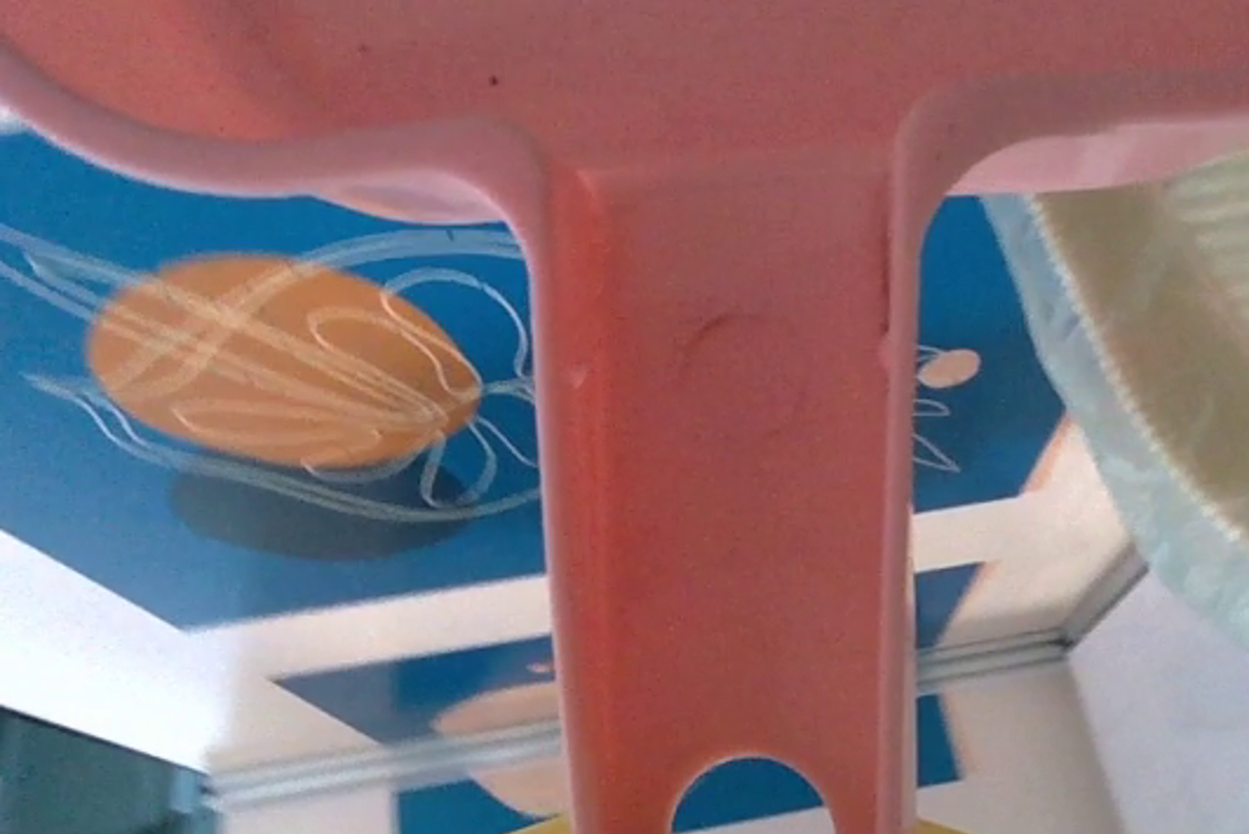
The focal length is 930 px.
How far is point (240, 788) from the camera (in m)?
0.98
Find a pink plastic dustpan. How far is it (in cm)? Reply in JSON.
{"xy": [754, 496], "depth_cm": 7.1}
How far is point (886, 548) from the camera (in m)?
0.07
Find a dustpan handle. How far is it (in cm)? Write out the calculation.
Pixel: (728, 315)
Edge pixels: (557, 623), (907, 623)
Apparent size = 907 - 557 = 350 px
Actual size ≈ 2.6 cm
Distance = focal length × actual size / apparent size = 930 × 2.6 / 350 = 6.9 cm
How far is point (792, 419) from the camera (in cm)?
7.0
